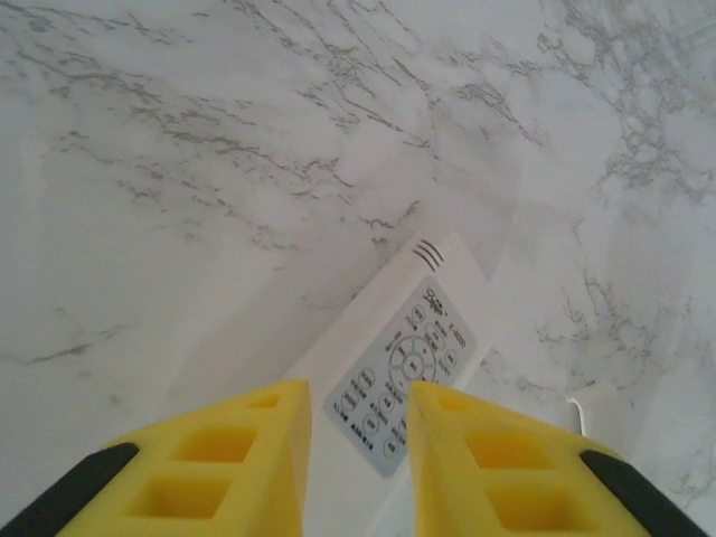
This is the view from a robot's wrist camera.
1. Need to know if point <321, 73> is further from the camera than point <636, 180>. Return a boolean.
False
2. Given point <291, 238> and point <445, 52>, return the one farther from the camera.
Point <445, 52>
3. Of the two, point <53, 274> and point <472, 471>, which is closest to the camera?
Point <472, 471>
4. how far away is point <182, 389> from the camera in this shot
About 12.3 cm
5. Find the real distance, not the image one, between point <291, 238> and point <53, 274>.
About 6.7 cm
